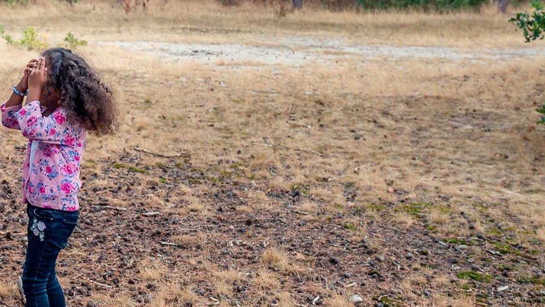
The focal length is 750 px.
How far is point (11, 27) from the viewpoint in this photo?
19.4m

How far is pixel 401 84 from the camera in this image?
12.3m

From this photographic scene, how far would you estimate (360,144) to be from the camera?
8.50 m

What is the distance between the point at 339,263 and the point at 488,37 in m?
16.4

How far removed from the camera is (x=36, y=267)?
3.06 m

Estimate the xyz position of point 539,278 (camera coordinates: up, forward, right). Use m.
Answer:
(-0.80, 4.97, 1.70)

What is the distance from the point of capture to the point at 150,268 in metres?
4.71

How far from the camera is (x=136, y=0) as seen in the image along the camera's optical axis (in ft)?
87.3

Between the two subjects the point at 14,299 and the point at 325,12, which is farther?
the point at 325,12

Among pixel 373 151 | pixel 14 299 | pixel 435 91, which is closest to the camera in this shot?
pixel 14 299

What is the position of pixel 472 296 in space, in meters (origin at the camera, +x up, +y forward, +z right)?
(-0.86, 4.60, 1.19)

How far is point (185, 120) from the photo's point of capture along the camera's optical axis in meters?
9.11

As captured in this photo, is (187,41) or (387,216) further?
(187,41)

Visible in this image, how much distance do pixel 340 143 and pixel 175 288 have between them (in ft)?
14.5

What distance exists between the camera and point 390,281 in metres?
4.79

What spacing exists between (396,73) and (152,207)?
813cm

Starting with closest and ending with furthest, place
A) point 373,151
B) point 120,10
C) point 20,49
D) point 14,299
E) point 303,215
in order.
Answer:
point 14,299, point 303,215, point 373,151, point 20,49, point 120,10

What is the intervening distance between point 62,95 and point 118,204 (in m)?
3.11

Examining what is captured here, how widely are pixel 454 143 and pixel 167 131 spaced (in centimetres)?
329

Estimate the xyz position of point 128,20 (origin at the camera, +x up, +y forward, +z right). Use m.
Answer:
(4.00, 22.41, -4.35)

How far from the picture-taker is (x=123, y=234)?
536 centimetres

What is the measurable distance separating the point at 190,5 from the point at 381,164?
21.6m

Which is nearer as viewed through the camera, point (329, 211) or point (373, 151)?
point (329, 211)
